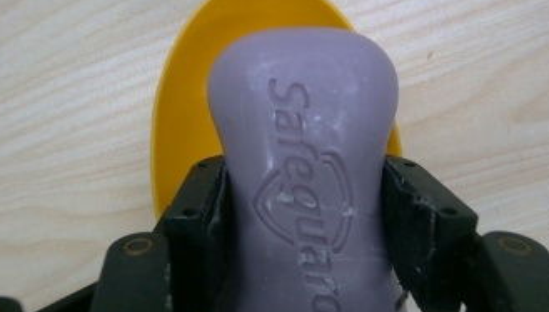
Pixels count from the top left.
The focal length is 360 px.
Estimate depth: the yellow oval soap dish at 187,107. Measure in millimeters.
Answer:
120 mm
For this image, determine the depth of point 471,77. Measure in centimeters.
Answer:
16.5 cm
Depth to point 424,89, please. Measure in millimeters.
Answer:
165 mm
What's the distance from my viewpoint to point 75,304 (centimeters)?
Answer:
6.4 cm
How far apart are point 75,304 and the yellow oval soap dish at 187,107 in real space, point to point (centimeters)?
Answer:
7.1 cm
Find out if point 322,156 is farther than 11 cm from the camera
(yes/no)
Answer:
no
